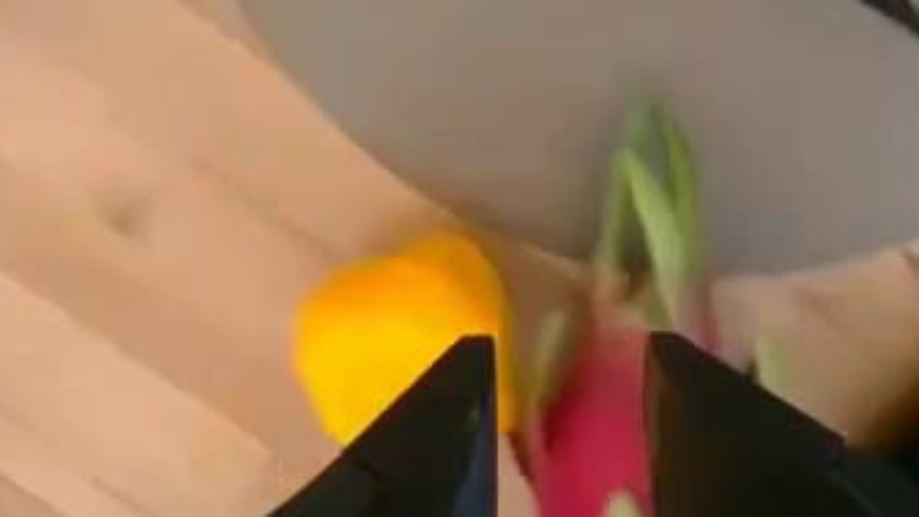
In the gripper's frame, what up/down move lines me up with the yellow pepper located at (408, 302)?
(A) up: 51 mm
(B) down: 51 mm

B

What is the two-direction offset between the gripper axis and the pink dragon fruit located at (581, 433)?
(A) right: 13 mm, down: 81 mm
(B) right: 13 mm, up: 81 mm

A

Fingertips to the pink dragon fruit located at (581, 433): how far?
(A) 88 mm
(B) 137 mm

B

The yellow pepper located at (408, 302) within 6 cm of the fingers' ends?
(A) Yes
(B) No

B

